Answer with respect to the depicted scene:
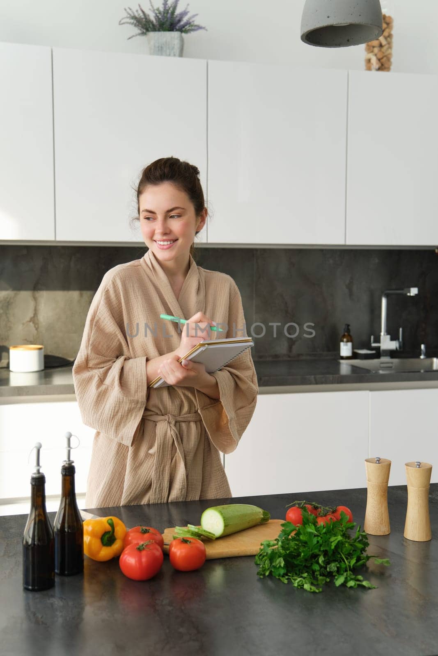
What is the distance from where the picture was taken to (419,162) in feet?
10.2

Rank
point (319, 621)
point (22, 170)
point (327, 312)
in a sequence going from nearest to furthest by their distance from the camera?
point (319, 621)
point (22, 170)
point (327, 312)

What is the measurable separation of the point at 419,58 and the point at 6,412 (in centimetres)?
291

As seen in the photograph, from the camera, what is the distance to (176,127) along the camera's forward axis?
9.31 ft

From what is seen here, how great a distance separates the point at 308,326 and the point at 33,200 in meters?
1.63

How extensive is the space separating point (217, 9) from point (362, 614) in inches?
123

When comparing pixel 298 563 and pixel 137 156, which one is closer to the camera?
pixel 298 563

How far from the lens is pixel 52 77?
2.71 metres

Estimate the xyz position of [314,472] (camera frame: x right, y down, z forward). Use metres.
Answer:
(0.43, 0.66, 2.82)

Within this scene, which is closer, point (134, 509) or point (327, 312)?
point (134, 509)

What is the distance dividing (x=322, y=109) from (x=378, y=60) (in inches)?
18.4

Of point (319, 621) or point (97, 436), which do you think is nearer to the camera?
point (319, 621)

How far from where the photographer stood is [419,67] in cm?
350

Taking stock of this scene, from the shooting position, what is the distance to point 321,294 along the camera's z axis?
11.5ft

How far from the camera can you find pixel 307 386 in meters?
2.84

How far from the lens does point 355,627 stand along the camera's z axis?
0.96m

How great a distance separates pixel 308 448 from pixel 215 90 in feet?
5.59

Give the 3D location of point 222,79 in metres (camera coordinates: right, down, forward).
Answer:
(0.02, -1.15, 2.87)

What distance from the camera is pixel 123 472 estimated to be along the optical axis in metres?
1.63

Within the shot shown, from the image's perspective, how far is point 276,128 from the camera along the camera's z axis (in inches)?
115

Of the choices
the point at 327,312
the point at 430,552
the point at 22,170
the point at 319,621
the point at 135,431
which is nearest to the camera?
the point at 319,621

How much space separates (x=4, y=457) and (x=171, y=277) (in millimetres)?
1252

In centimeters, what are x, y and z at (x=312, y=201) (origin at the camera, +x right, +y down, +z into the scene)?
(46, -61, 301)
